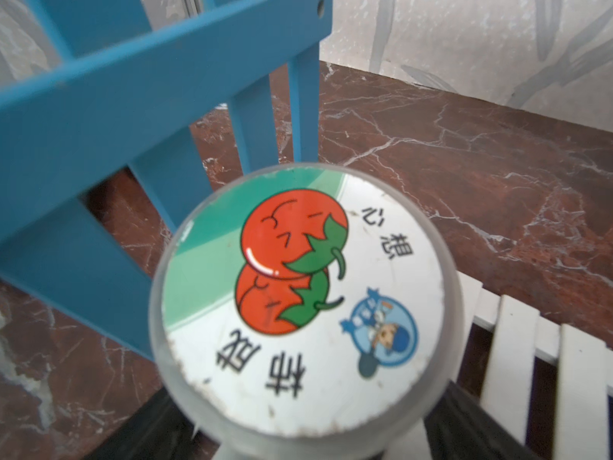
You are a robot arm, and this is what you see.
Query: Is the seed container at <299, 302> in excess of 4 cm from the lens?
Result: yes
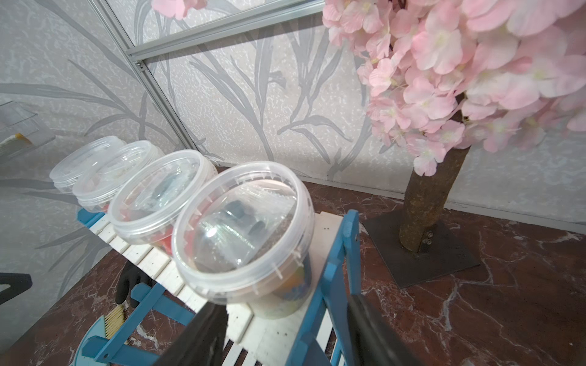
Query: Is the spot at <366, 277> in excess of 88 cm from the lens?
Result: no
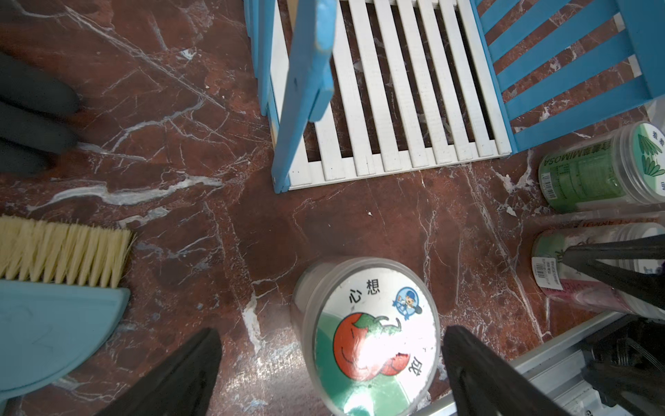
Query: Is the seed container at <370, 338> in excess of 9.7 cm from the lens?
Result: yes
